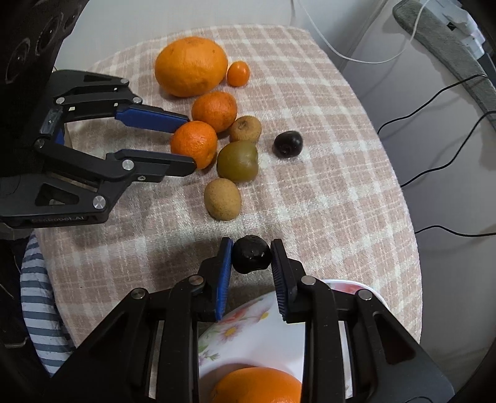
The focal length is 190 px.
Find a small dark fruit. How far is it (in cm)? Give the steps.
Location: (252, 257)
Opposite edges: (245, 235), (254, 271)
Apparent size = sqrt((254 - 245)^2 + (271 - 235)^2) = 37 px
True size: about 2.3 cm
Distance from the camera = focal length * true size / apparent size = 190 * 2.3 / 37 = 11.8 cm
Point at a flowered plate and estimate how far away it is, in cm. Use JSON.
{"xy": [248, 335], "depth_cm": 11.2}
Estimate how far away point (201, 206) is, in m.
0.15
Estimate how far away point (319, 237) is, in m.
0.15
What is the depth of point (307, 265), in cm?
14.6
